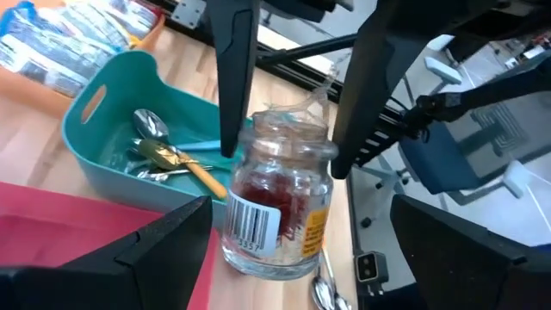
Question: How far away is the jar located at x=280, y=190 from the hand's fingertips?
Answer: 2.0 centimeters, roughly.

